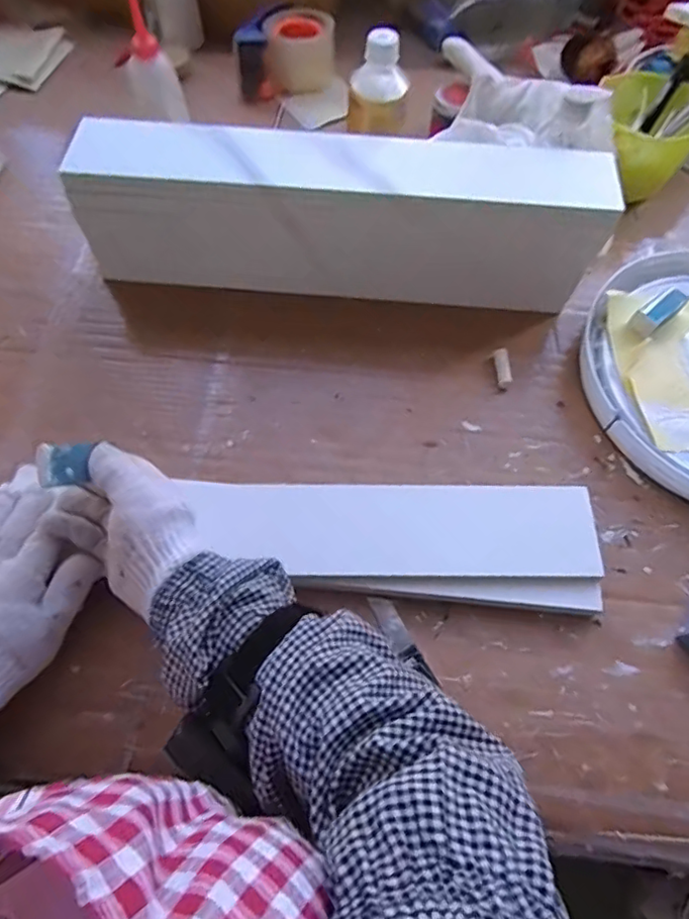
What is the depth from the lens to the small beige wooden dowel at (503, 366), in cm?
58.4
